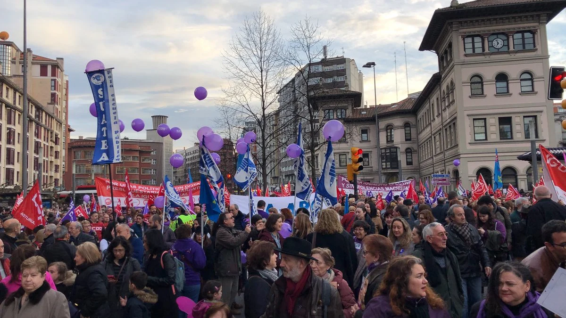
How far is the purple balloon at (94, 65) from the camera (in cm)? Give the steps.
Edge pixels: (84, 70), (105, 66)
True size: about 32.2 cm
Size in the image = sqrt((105 - 84)^2 + (70 - 66)^2) = 21 px
Focal length: about 490 px
Depth = focal length * true size / size in the image = 490 * 32.2 / 21 = 751.3 cm
